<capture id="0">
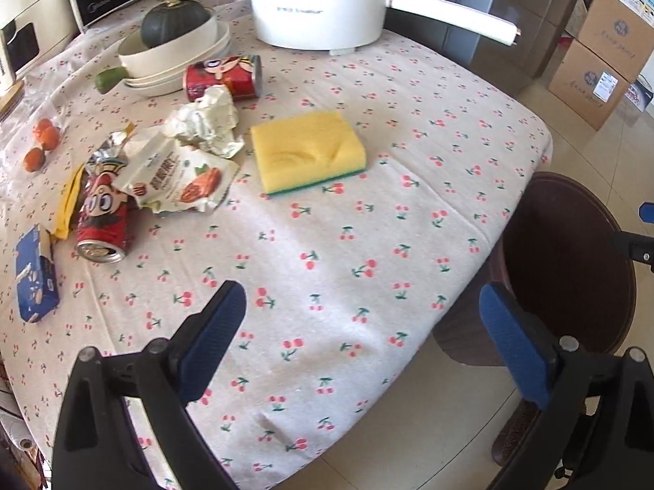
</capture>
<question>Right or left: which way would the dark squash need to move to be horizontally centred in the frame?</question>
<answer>right</answer>
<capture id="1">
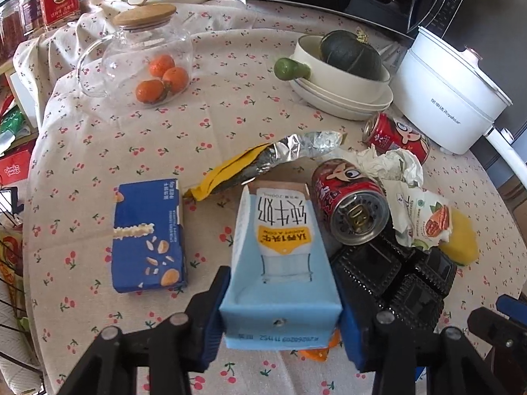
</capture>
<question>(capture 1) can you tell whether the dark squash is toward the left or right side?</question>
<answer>right</answer>
